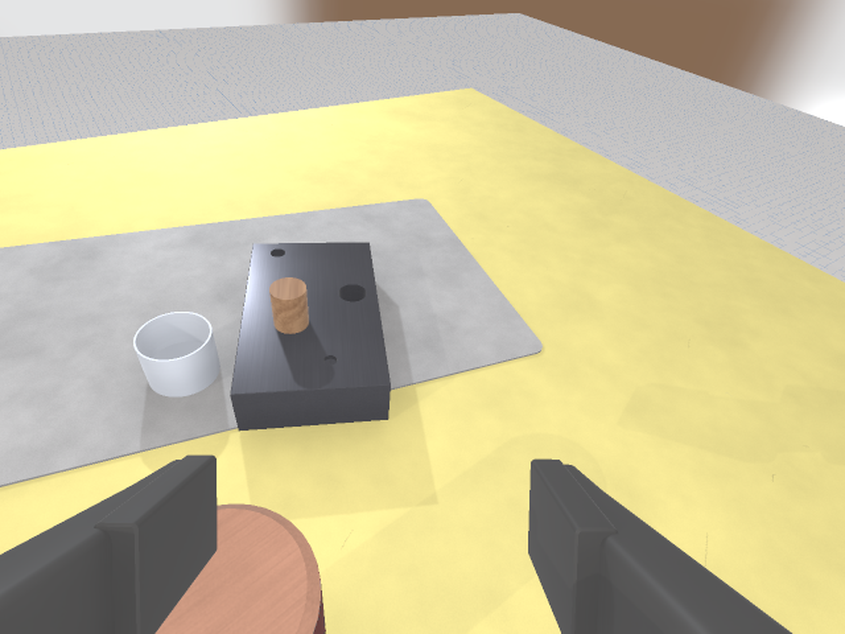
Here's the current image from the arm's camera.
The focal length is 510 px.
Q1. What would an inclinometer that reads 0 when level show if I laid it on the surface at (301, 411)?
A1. about 90 degrees

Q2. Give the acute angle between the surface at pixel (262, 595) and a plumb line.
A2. about 90 degrees

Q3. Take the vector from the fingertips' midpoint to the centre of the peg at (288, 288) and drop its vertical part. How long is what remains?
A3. about 0.22 m

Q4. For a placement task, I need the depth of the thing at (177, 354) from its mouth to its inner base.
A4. about 0.03 m

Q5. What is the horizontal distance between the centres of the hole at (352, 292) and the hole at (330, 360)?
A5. about 0.07 m

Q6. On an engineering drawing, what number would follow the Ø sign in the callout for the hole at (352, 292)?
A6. about 0.02 m

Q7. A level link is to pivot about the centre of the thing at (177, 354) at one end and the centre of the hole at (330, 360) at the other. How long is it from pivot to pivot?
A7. about 0.11 m

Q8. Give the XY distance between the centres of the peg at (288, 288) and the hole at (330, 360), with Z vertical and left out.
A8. about 0.05 m

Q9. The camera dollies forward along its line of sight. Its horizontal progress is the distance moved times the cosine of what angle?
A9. about 41 degrees

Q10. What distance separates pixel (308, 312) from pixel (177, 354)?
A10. about 0.10 m

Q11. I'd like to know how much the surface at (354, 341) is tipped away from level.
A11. about 0 degrees

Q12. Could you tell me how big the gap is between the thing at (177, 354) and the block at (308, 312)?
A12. about 0.02 m

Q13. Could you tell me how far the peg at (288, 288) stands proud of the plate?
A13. about 0.03 m

